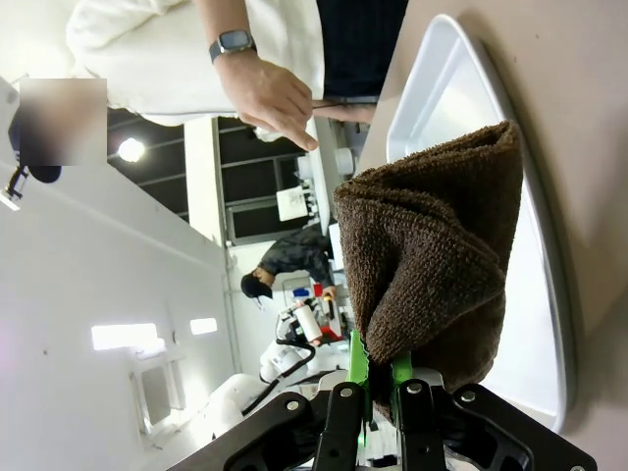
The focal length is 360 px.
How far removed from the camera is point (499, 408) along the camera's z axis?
8.2 cm

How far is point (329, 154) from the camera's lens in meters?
2.106

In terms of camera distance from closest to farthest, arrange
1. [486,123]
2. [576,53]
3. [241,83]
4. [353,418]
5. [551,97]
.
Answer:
1. [353,418]
2. [576,53]
3. [551,97]
4. [486,123]
5. [241,83]

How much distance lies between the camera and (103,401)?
2005 millimetres

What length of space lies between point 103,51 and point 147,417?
9.293 feet

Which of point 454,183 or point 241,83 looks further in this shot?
point 241,83

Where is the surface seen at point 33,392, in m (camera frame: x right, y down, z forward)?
(-1.474, 0.786, 1.394)

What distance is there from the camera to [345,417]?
0.091 metres

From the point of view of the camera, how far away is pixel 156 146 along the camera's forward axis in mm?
5579

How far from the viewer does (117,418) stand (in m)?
2.094

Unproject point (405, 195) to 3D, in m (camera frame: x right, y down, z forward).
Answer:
(0.031, -0.016, 0.112)

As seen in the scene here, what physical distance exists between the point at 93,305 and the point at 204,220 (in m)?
3.482

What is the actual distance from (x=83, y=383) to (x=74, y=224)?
3.591 ft

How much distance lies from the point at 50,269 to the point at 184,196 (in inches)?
154.11

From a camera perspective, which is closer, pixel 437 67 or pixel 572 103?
pixel 572 103

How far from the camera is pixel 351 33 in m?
0.572

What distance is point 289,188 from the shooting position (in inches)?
238.16

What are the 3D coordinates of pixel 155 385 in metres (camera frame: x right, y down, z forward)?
(-1.350, 1.221, 2.802)

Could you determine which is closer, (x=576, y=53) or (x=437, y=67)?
(x=576, y=53)

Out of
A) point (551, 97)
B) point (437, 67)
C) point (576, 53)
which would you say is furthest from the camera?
point (437, 67)

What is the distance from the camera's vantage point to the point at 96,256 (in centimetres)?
238.7

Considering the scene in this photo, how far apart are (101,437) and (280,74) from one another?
8.072 feet
